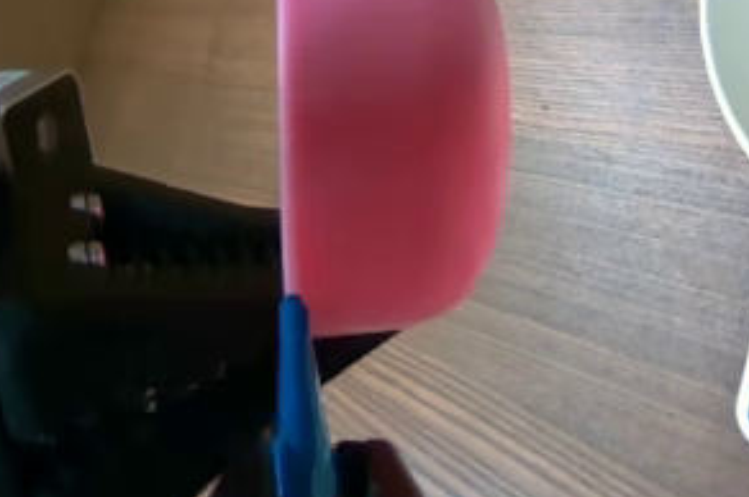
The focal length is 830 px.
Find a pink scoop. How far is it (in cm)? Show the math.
Pixel: (396, 126)
Edges: (280, 114), (508, 110)
Apparent size = sqrt((508 - 280)^2 + (114 - 110)^2) = 228 px
True size: about 3.1 cm
Distance = focal length * true size / apparent size = 830 * 3.1 / 228 = 11.3 cm
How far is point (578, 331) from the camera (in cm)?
35.6
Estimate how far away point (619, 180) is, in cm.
35.7
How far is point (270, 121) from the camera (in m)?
0.568
